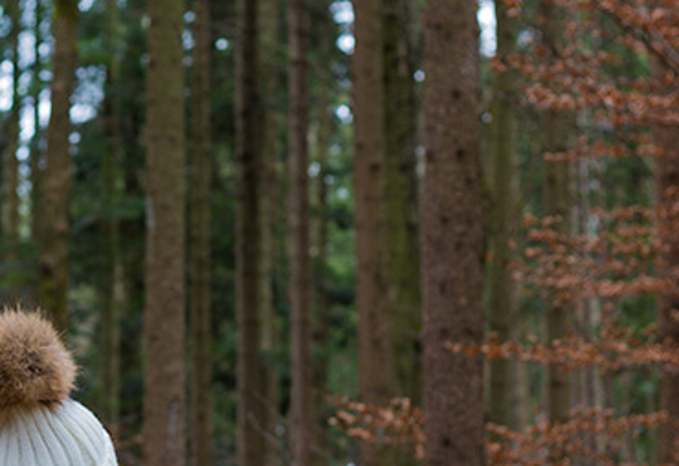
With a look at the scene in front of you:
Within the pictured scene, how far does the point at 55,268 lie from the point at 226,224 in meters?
8.07

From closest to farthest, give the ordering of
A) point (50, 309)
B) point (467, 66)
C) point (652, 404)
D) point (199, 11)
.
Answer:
point (467, 66), point (50, 309), point (199, 11), point (652, 404)

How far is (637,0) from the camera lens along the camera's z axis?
8.45 meters

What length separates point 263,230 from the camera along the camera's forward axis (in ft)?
56.2

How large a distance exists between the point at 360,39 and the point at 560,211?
12.2 ft

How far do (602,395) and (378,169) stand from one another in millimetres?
13439

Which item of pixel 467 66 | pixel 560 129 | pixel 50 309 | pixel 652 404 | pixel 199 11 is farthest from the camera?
pixel 652 404

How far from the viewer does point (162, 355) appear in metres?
9.62

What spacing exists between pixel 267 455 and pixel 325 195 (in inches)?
240

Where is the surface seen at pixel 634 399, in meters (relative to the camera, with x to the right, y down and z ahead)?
(4.48, 2.54, 18.67)

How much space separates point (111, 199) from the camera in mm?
17543

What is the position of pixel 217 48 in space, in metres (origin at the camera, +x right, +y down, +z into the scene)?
(-2.09, -3.13, 20.74)

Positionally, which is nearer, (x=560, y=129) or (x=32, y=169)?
(x=560, y=129)

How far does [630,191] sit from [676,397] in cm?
943

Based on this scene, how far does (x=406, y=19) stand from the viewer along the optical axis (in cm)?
1554

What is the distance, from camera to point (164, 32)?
9.97 metres

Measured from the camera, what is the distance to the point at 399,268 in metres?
14.3

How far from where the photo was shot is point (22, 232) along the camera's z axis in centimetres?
2707

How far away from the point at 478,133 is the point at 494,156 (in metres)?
5.90

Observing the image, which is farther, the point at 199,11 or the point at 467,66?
the point at 199,11

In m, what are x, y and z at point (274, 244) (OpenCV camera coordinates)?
(-1.10, 0.20, 20.30)

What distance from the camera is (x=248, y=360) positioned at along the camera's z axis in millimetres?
16308

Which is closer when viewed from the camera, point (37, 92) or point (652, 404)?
point (37, 92)
